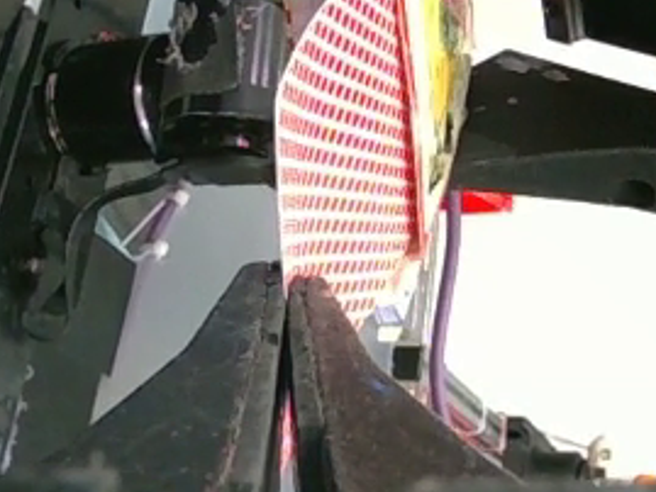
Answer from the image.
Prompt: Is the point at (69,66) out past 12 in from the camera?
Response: Yep

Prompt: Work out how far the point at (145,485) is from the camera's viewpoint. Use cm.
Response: Approximately 7.5 cm

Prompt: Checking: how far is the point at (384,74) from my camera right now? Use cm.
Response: Approximately 17.2 cm

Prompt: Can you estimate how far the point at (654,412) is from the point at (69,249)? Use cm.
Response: Approximately 125.2 cm

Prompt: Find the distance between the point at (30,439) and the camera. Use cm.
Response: Approximately 49.4 cm

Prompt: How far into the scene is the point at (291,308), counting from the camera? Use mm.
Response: Approximately 124 mm

